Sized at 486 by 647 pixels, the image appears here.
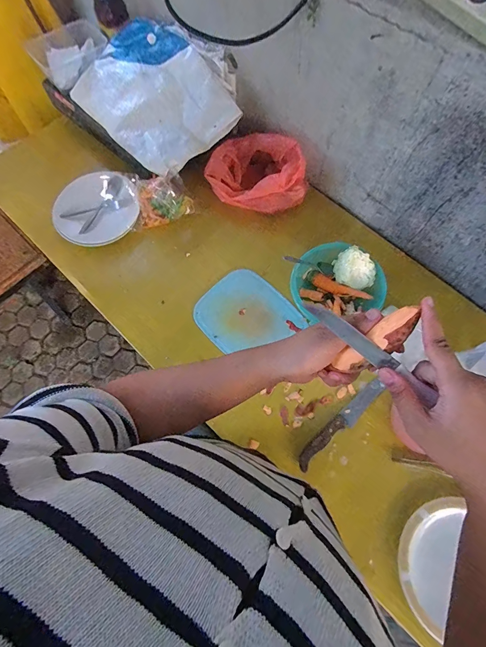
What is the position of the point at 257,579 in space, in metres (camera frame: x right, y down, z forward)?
(0.009, 0.162, 0.205)

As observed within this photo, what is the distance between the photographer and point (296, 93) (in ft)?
2.248

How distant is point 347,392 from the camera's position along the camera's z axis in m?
0.655

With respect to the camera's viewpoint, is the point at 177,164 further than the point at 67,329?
No

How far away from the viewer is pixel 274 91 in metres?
0.730

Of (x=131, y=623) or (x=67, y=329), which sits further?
(x=67, y=329)

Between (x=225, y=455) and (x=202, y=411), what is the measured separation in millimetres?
88

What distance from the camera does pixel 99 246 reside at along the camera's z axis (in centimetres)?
76.6

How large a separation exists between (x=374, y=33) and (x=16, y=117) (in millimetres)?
1165

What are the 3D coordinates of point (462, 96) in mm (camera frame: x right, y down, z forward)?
(331, -343, 486)

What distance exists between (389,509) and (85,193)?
93.7cm

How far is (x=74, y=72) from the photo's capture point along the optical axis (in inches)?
31.49

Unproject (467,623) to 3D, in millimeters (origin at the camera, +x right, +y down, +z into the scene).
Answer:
(192, 258, 277)

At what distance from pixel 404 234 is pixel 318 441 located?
0.511 m

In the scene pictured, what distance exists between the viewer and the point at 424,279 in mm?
778

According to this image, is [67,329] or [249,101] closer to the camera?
[249,101]

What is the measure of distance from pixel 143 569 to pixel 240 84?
92.3 centimetres

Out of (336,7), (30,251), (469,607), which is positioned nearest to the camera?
(469,607)

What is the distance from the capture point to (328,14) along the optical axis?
53.3cm

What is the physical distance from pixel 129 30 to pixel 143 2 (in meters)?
0.071

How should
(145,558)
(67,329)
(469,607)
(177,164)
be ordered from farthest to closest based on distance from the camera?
(67,329) → (177,164) → (469,607) → (145,558)

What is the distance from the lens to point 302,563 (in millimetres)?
224

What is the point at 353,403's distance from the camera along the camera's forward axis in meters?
0.645
